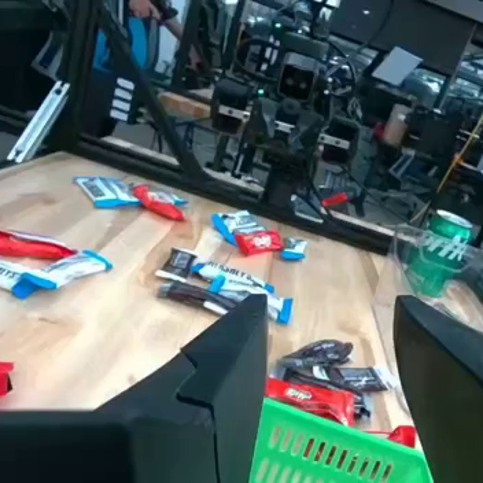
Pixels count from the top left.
Suppose the robot wants the red candy at <7, 242> to leave its view as fast as possible. Should it rotate the camera right or left?
Answer:
Right.
Which side of the green basket at <319, 457> would you tap to send it away from the middle of the picture, right or left?
Answer:
Left.
Is the red candy at <7, 242>'s pixel x-coordinate less than half the image width?
Answer:
Yes.
